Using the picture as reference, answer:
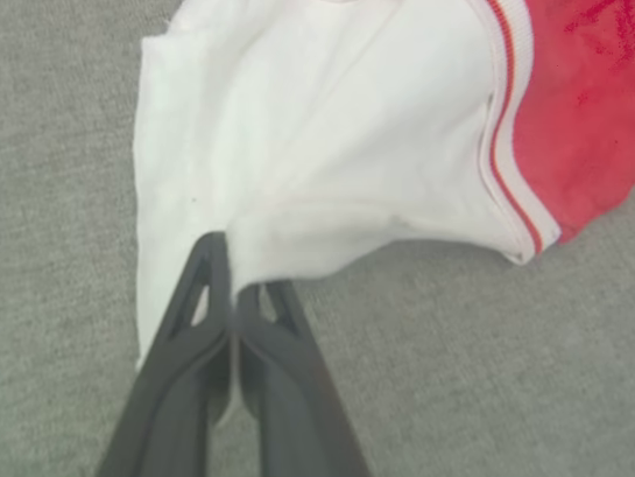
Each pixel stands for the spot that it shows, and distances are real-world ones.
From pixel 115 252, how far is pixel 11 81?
2.61 inches

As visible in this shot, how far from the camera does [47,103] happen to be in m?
0.161

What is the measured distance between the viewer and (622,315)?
0.568 ft

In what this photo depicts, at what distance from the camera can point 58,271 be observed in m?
0.143

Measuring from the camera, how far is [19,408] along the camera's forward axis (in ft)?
0.428

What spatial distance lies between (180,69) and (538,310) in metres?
0.120

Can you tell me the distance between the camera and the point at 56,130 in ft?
0.518

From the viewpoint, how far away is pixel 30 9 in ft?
0.570

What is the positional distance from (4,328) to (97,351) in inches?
0.95

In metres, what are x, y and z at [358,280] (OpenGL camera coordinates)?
(0.011, -0.011, -0.158)

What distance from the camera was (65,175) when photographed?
0.502 ft

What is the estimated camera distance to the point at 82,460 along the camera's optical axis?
5.11 inches

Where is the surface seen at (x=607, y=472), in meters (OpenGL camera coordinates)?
(0.075, -0.061, -0.158)

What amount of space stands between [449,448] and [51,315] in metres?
0.106

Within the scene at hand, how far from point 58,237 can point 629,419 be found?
0.162 meters

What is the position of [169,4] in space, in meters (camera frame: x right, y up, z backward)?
(-0.050, 0.079, -0.183)

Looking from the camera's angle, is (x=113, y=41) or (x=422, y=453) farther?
(x=113, y=41)

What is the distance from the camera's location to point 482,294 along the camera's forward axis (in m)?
0.165

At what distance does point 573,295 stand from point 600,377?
0.075 feet
